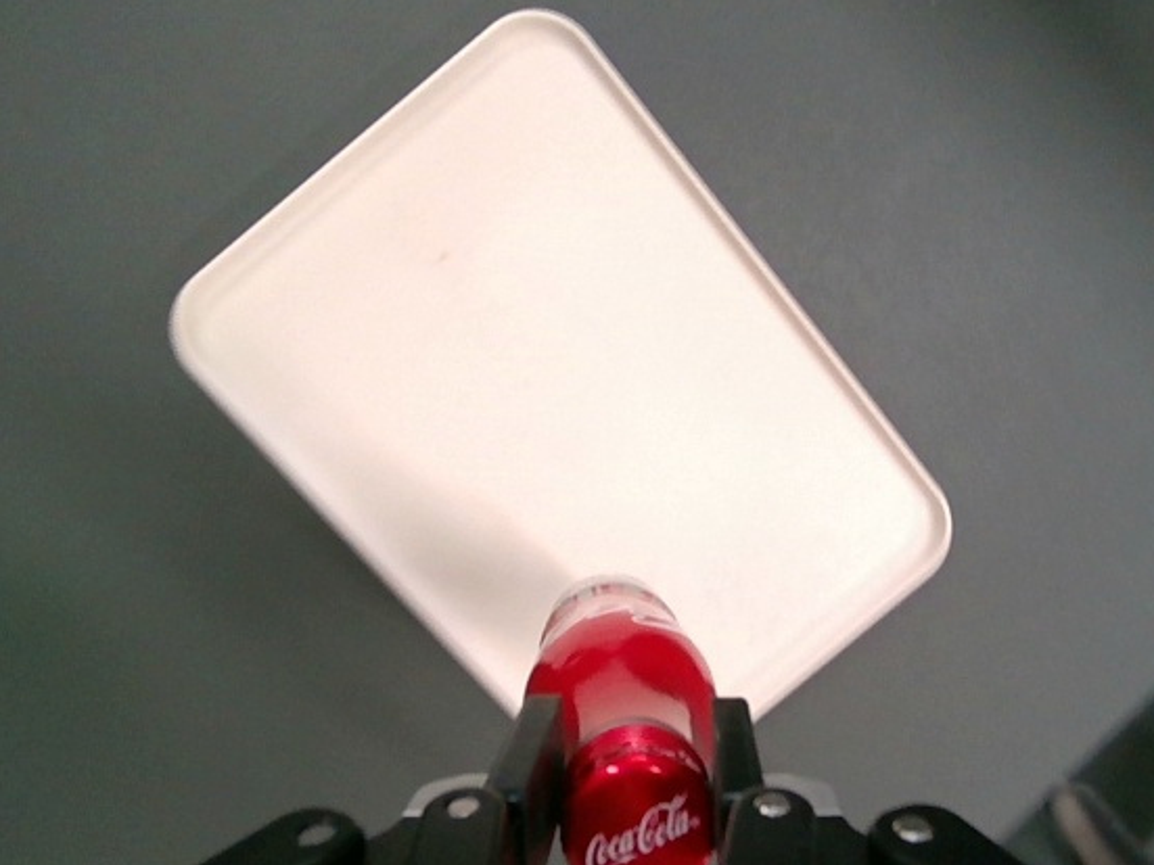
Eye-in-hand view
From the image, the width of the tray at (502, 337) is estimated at 26 cm.
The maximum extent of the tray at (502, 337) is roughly 37 cm.
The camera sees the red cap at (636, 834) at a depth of 13 cm.
